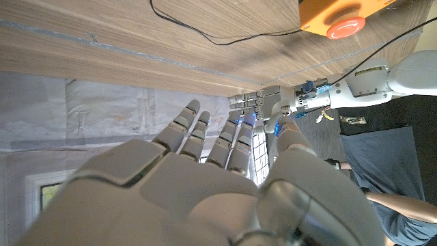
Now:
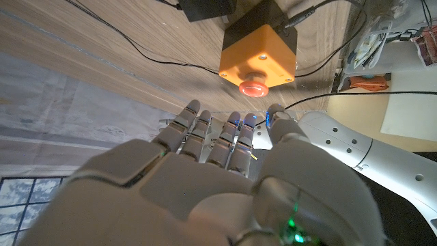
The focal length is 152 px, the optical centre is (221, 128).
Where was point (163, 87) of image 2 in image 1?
[221, 70]
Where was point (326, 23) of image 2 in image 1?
out of view
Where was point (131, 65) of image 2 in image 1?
[198, 58]
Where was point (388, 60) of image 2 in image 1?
out of view
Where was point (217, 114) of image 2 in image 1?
[270, 83]
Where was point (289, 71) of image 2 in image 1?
out of view
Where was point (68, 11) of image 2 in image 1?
[159, 27]
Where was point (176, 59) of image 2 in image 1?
[240, 35]
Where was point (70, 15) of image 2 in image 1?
[160, 30]
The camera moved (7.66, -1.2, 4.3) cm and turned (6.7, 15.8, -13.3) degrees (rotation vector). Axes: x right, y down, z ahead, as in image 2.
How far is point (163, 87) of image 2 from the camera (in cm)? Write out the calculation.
Same point in image 1: (221, 70)
Lens distortion: small, but non-square pixels can throw off triangulation
Depth by eye ≈ 48.0 cm
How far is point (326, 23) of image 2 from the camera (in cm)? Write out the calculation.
Same point in image 1: out of view, so can't triangulate
Depth by eye ≈ 19.1 cm
